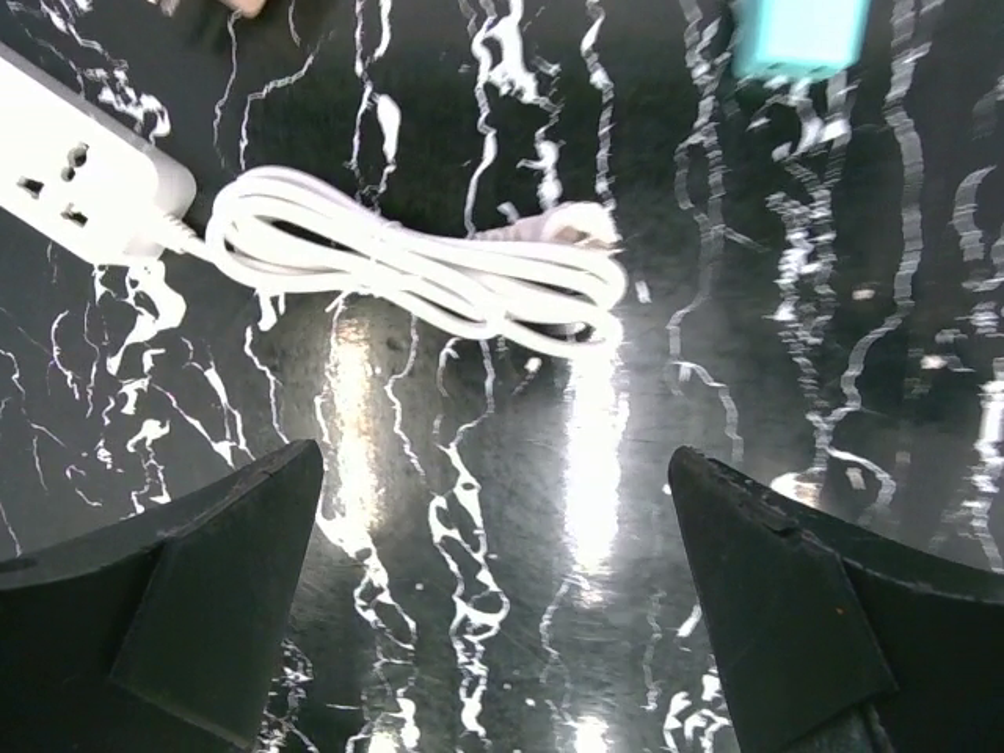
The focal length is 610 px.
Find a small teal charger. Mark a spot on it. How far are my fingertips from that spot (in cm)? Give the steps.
Where the fingertips would meet: at (496, 461), depth ≈ 14.9 cm
Small teal charger: at (789, 38), depth ≈ 23.5 cm
Forward = object depth - fingertip depth = 23.5 - 14.9 = 8.6 cm
Right of the fingertips ≈ 11.3 cm
Down from the fingertips ≈ -15.3 cm
Distance = √(forward² + right² + down²) = √(8.6² + 11.3² + (-15.3)²) = 20.9 cm
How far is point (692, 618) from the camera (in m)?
0.31
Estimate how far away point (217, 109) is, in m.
0.26
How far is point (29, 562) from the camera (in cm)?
7.4
